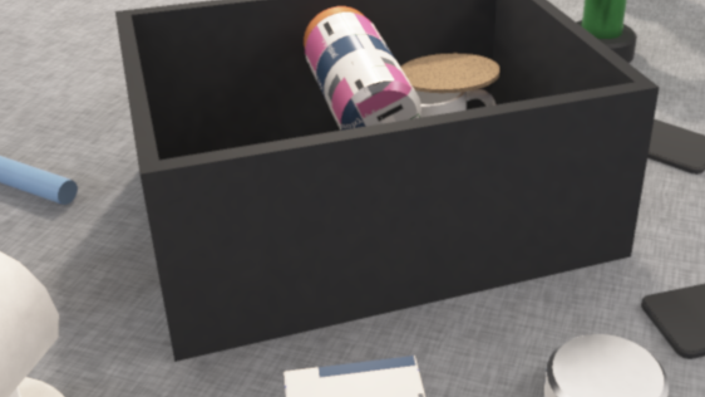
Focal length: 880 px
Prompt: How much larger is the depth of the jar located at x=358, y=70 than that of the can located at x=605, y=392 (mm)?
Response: 153 mm.

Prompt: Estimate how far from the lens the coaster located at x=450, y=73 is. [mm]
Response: 843 mm.

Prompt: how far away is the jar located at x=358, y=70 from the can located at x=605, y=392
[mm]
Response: 332 mm.

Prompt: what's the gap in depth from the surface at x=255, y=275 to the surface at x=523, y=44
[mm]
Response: 210 mm.

